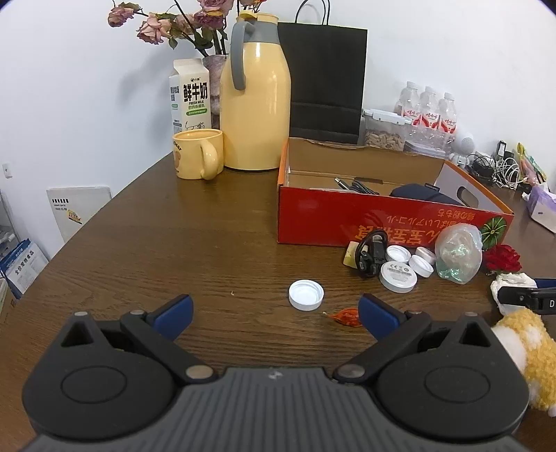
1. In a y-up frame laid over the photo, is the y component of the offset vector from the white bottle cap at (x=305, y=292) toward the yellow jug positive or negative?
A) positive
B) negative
A) positive
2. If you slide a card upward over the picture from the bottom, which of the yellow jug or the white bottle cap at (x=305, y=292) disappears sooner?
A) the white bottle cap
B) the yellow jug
A) the white bottle cap
